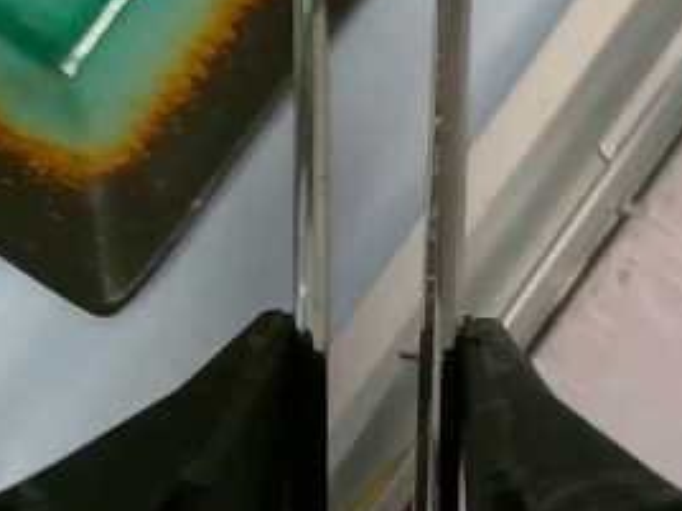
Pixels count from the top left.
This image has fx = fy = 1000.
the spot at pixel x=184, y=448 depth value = 9.5 cm
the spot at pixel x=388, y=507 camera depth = 31.3 cm
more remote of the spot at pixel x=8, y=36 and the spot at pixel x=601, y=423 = the spot at pixel x=601, y=423
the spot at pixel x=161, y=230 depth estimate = 24.9 cm
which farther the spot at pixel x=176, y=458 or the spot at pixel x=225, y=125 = the spot at pixel x=225, y=125
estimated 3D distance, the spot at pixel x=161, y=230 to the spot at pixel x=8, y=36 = 5.9 cm
